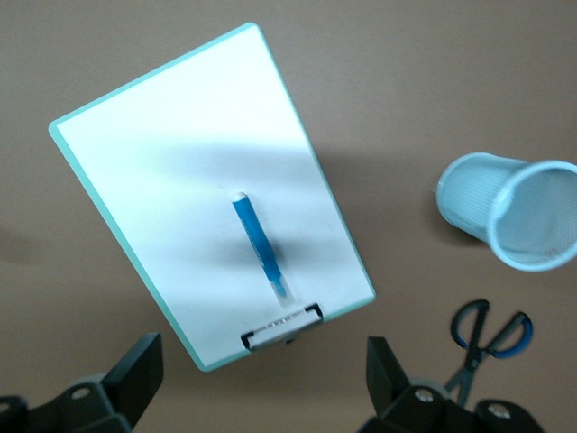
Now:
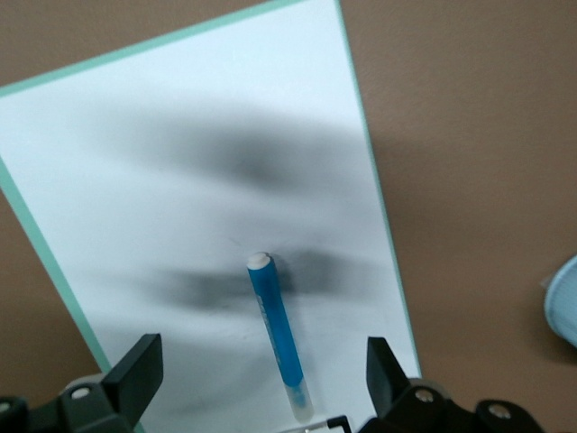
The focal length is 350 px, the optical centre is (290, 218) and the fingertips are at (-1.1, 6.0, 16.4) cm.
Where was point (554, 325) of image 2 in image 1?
[446, 216]
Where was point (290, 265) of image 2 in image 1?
[260, 199]
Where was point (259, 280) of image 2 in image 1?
[241, 210]
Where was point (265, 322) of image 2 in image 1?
[249, 238]
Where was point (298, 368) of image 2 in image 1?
[276, 267]
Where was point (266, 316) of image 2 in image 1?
[248, 232]
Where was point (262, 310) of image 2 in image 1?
[246, 229]
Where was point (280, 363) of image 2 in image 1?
[264, 266]
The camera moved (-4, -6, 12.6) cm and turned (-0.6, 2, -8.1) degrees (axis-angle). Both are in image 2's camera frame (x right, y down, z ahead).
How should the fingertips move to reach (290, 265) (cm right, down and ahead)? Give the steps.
In image 1: (260, 199)
Lens distortion: small
Without the rotation = (260, 199) rotated by (0.6, -2, 8.1) degrees = (251, 190)
Parallax in y = 190 - 265 = -75 px
Pixels from centre = 190 - 218 = -28 px
Depth = (focal length * move down - pixels from centre * move ahead) / parallax = (350 * (-6) - (-28) * 12.6) / (-75) = (-2100 - (-352.8)) / (-75) = -1747.2 / (-75) = 23.3 cm
Right of the camera = (x - centre x) * depth / focal length = (290 - 290) * 23.3 / 350 = 0.0 cm
Down from the camera = (y - centre y) * depth / focal length = (265 - 218) * 23.3 / 350 = 3.1 cm
From the fingertips = (right, down, depth) - fingertips = (0.0, 3.1, 23.3) - (-1.1, 6.0, 16.4) = (1.1, -2.9, 6.9) cm
Would the fingertips close on that exact spot? no
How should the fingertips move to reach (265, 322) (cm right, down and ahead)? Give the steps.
In image 1: (249, 238)
Lens distortion: small
Without the rotation = (249, 238) rotated by (0.6, -2, 8.1) degrees = (234, 228)
Parallax in y = 228 - 322 = -94 px
Pixels from centre = 228 - 218 = 10 px
Depth = (focal length * move down - pixels from centre * move ahead) / parallax = (350 * (-6) - 10 * 12.6) / (-94) = (-2100 - 126) / (-94) = -2226 / (-94) = 23.7 cm
Right of the camera = (x - centre x) * depth / focal length = (265 - 290) * 23.7 / 350 = -1.7 cm
Down from the camera = (y - centre y) * depth / focal length = (322 - 218) * 23.7 / 350 = 7.0 cm
From the fingertips = (right, down, depth) - fingertips = (-1.7, 7.0, 23.7) - (-1.1, 6.0, 16.4) = (-0.6, 1.0, 7.3) cm
Would the fingertips close on that exact spot? no
